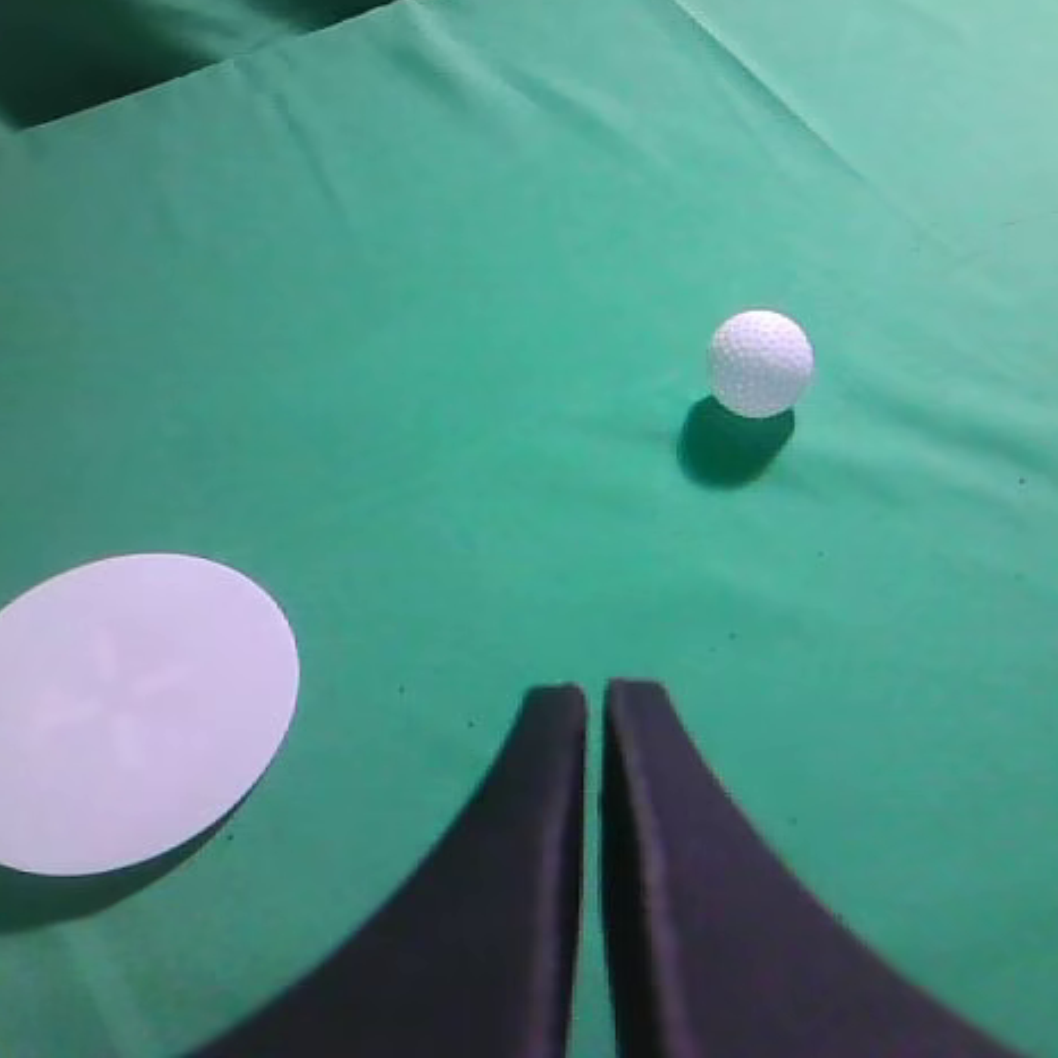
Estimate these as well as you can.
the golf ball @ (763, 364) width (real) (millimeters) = 38
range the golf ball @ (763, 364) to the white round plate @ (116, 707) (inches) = 9.9
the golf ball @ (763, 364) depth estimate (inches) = 15.8
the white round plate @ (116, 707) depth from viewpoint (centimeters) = 37.5
